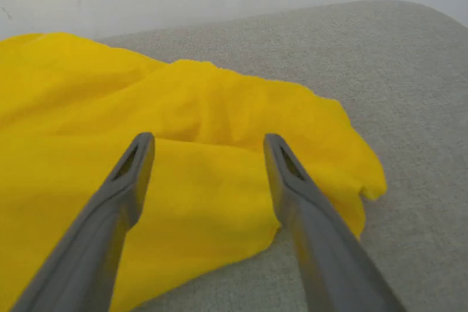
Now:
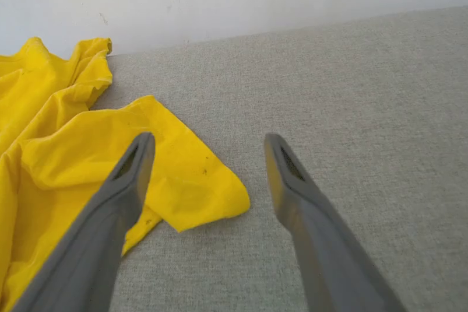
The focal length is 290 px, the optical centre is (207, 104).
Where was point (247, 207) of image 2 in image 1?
hidden
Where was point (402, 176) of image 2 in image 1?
hidden
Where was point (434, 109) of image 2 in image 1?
[311, 91]
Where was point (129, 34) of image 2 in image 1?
[38, 31]
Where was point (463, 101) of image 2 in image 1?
[337, 82]
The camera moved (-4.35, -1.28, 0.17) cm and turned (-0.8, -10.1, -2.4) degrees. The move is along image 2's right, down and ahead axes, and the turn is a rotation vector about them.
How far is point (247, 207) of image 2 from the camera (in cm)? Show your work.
Same point in image 1: hidden, so can't triangulate
Estimated depth ~ 16.7 cm
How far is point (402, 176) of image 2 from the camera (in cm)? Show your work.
Same point in image 1: hidden, so can't triangulate
Estimated depth ~ 16.8 cm
